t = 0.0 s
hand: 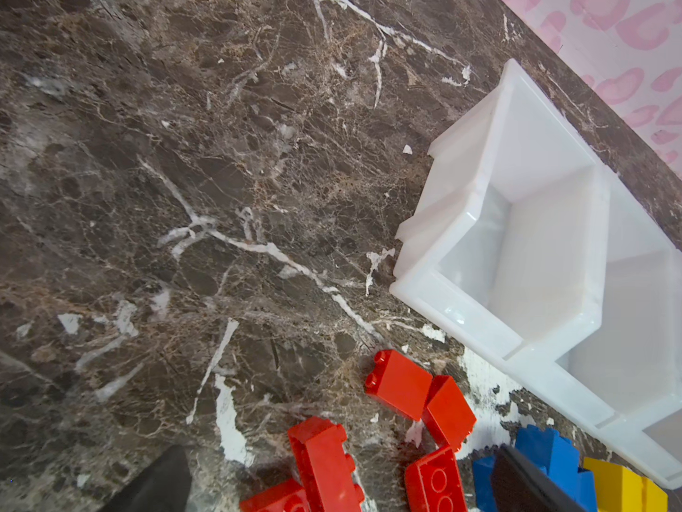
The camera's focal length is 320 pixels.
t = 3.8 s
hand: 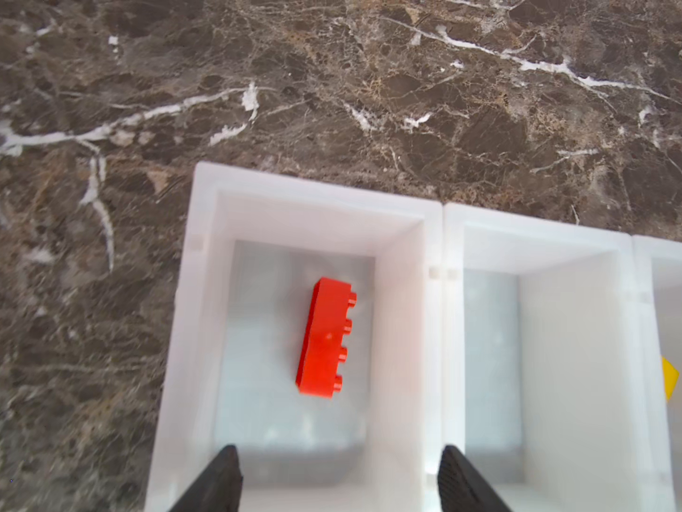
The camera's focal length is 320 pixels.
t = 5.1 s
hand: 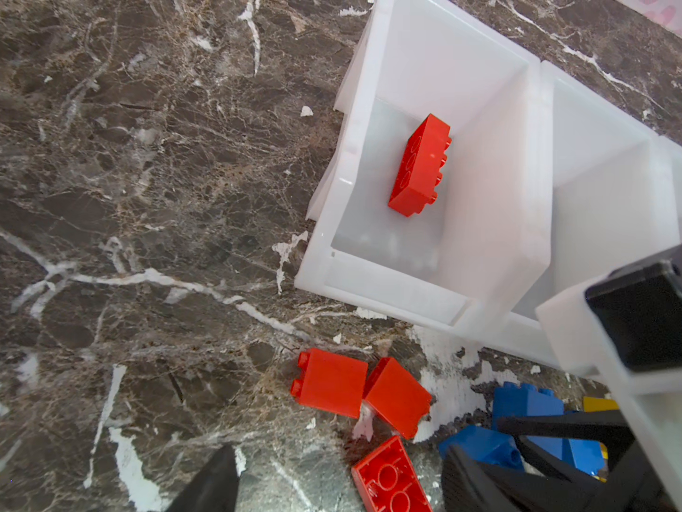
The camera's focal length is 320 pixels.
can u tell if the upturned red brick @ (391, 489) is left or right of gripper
I'd say right.
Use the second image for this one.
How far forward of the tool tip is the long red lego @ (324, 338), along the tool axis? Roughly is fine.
The long red lego @ (324, 338) is 9 centimetres ahead.
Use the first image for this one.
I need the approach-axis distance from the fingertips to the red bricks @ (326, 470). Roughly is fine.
Close to 5 centimetres.
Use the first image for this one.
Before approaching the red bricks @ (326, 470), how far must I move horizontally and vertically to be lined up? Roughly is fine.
The move is 0 centimetres left and 7 centimetres down.
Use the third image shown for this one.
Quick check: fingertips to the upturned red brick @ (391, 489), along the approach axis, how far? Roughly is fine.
5 centimetres in the pointing direction.
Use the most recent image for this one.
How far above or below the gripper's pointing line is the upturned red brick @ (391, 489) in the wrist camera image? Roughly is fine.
Jog 10 centimetres down.
